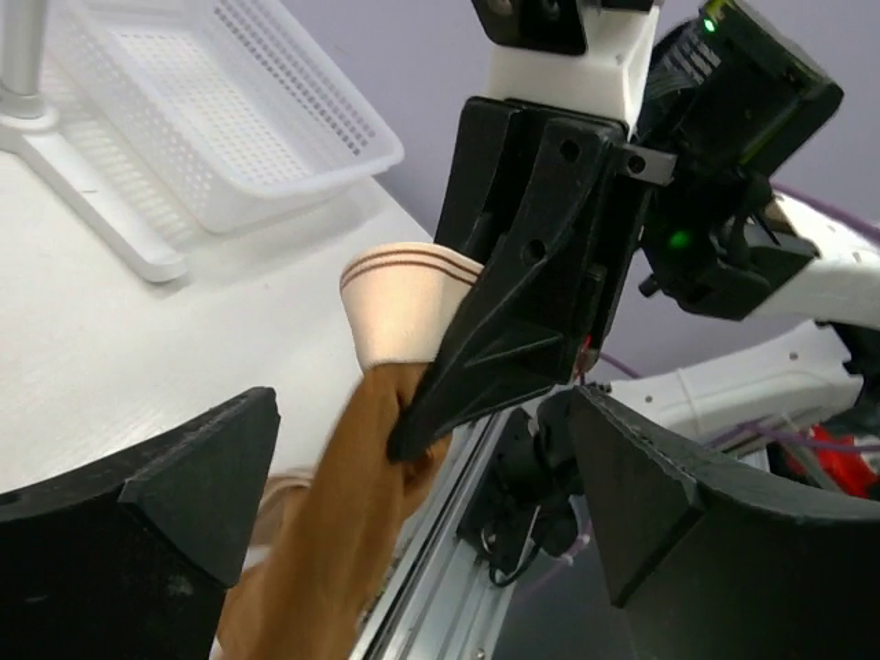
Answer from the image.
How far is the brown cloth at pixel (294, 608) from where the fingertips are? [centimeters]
About 8.0 centimeters.
